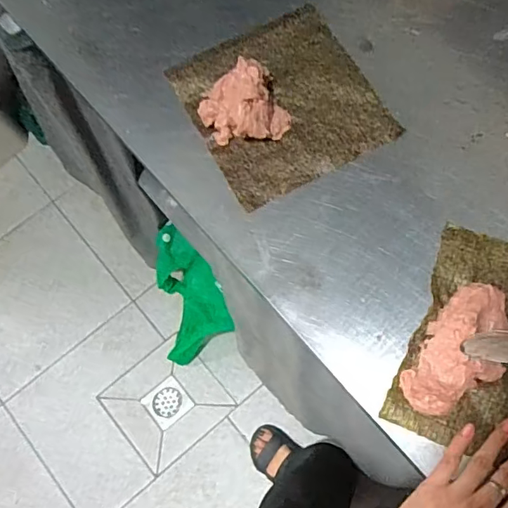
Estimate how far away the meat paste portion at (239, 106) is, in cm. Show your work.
Edges: (238, 57), (279, 140)
Physical size: about 9.5 cm
Size in the image = sqrt((279 - 238)^2 + (140 - 57)^2) = 93 px
Focal length: about 510 px
Distance = focal length * physical size / size in the image = 510 * 9.5 / 93 = 52.1 cm
